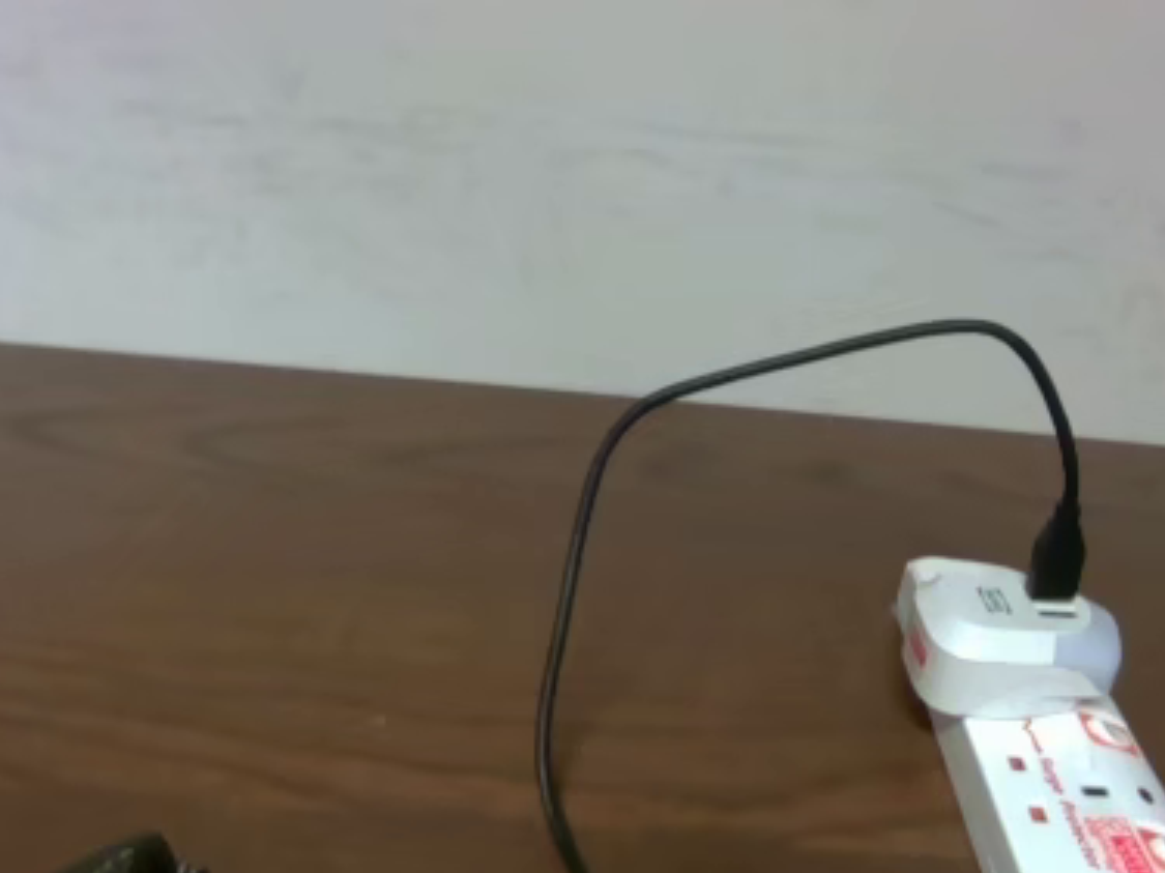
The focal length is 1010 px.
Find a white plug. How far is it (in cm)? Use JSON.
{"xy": [1079, 837], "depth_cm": 30.2}
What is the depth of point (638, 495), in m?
0.52
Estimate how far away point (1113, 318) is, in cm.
60.1
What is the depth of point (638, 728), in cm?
36.3
